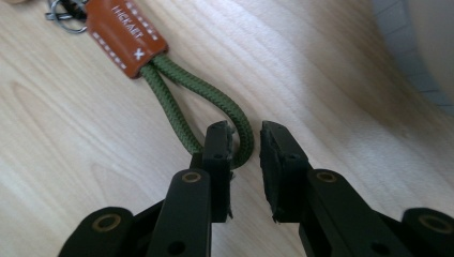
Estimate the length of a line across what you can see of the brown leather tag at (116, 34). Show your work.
True size ≈ 2.4 cm
Opposite edges: (102, 47), (141, 14)
Size in the image = sqrt((141 - 102)^2 + (47 - 14)^2) = 51 px
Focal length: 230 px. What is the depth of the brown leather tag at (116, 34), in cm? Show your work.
Distance = focal length * true size / size in the image = 230 * 2.4 / 51 = 10.8 cm
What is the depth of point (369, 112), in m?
0.112
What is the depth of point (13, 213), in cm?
13.1
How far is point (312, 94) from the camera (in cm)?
11.3
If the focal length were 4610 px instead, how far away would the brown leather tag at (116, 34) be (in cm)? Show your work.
Distance = focal length * true size / size in the image = 4610 * 2.4 / 51 = 216.9 cm
